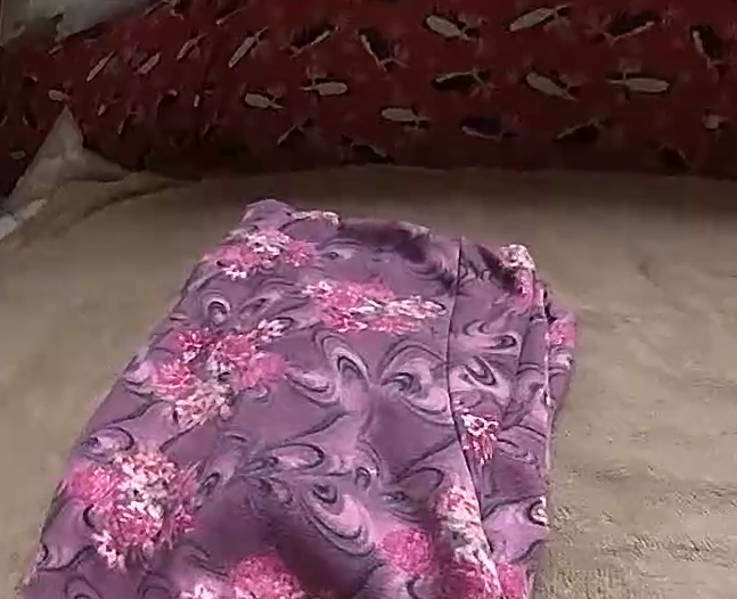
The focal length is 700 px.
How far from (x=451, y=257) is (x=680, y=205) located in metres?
0.23

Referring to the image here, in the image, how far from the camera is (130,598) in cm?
25.2

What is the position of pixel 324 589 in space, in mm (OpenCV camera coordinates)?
(-19, 98, 229)

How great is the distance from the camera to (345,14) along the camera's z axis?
651 millimetres

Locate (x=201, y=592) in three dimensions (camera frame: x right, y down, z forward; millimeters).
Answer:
(-65, 99, 231)

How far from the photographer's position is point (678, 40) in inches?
21.21

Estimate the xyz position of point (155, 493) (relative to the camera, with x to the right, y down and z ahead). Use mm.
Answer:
(-95, 77, 285)

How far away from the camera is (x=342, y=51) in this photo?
671 mm

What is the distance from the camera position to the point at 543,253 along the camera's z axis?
17.61 inches

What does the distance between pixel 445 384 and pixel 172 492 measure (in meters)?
0.12

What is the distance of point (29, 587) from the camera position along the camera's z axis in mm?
254

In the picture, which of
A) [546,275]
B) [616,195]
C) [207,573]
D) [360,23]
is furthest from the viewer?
[360,23]

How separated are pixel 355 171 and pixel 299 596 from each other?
0.48m

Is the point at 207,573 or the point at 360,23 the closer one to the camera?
the point at 207,573

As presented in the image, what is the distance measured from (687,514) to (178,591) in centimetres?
20.2

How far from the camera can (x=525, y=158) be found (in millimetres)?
646

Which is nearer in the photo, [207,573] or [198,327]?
[207,573]

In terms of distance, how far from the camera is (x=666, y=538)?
0.800ft

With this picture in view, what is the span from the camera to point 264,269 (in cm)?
38.6

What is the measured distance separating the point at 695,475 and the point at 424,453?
0.391 feet

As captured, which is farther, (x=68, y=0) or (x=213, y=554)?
(x=68, y=0)

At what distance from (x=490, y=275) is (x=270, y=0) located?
1.529 ft

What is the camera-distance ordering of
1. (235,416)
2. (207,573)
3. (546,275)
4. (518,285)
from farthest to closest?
(546,275), (518,285), (235,416), (207,573)
